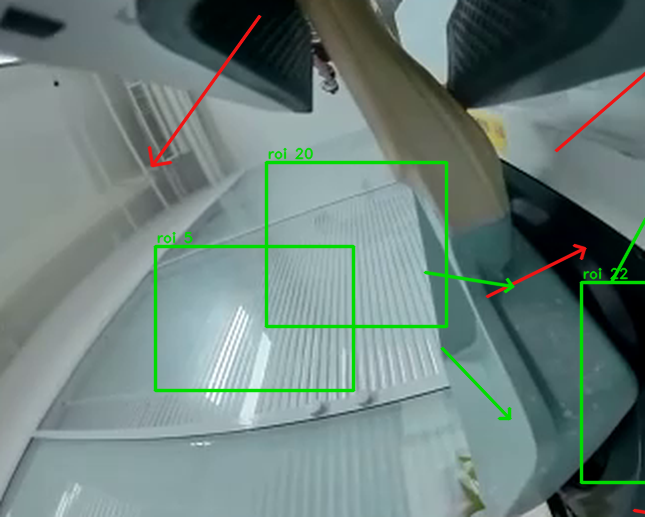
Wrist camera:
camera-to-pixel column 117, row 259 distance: 8 feet.
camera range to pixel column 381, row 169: 6 feet.
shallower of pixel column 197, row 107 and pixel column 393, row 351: Pixel column 393, row 351.
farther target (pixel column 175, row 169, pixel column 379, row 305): Pixel column 175, row 169.
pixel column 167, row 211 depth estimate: 11 feet.
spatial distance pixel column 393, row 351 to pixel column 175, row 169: 12 feet.
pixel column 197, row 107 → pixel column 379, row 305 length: 12 feet.
